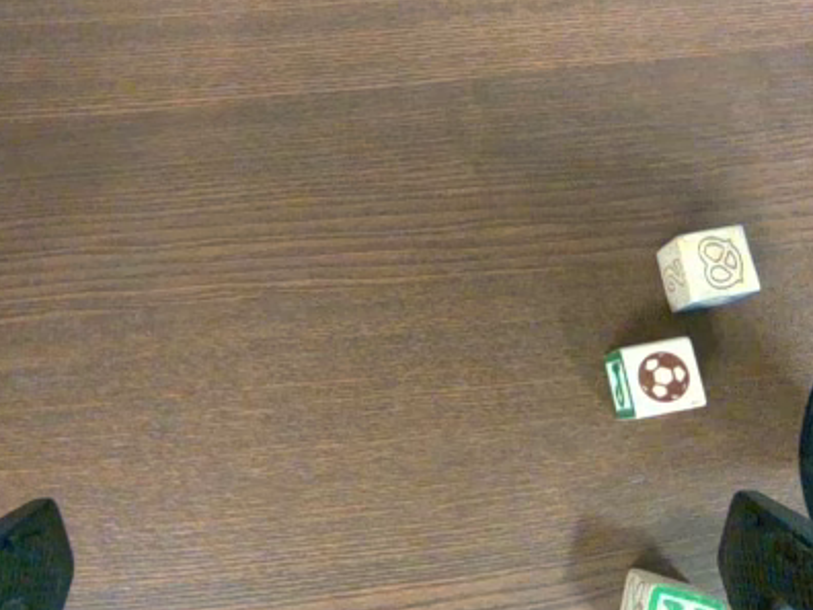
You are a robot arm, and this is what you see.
The arm's lateral step to align the jaws with the plain cube seen at <707, 261> is 13 cm right.
Along the gripper's pointing direction, the plain cube seen at <707, 261> lies ahead of the fingertips by 20 cm.
